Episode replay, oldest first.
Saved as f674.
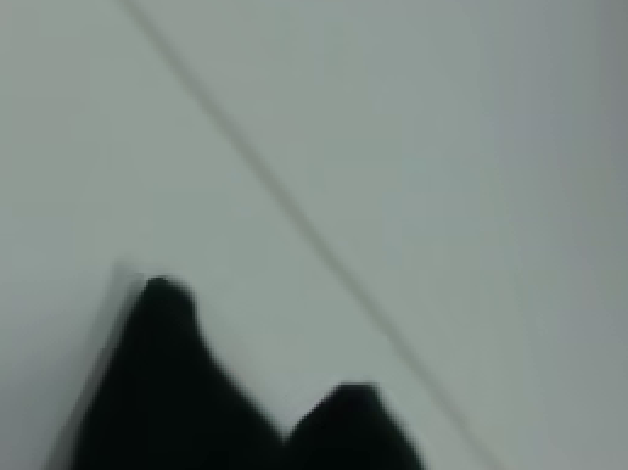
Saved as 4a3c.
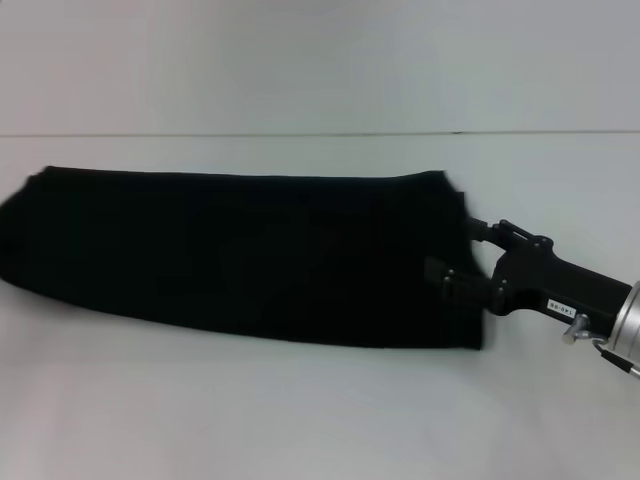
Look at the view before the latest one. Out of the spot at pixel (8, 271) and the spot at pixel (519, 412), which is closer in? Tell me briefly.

the spot at pixel (8, 271)

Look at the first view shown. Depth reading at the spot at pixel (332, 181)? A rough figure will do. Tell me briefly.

About 43 cm.

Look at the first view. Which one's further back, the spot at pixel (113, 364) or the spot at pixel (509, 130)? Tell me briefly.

The spot at pixel (509, 130), I'd say.

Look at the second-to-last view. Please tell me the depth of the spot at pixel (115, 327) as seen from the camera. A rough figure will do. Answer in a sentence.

The depth is 31 cm.

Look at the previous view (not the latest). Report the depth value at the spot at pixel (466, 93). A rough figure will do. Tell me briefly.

55 cm.

